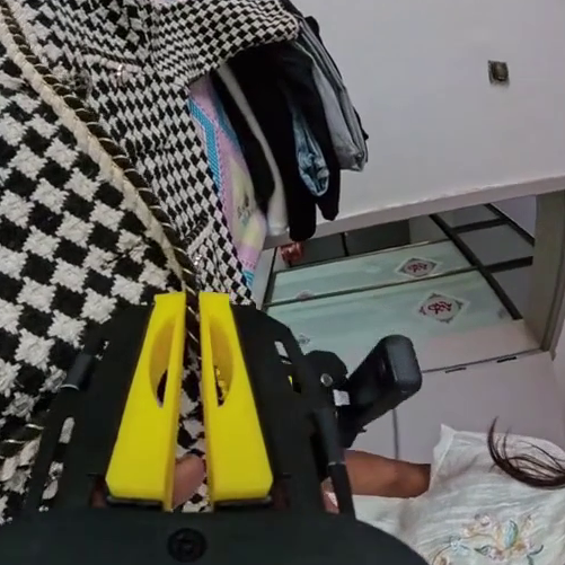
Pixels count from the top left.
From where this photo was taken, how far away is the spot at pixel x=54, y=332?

Roughly 12.3 cm

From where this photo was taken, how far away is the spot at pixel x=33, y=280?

Roughly 11.7 cm

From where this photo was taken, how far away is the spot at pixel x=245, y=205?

Roughly 59.5 cm

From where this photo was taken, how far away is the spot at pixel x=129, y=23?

Roughly 24.8 cm

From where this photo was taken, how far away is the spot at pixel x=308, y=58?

Roughly 52.1 cm

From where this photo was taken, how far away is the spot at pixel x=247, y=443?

Roughly 6.9 cm

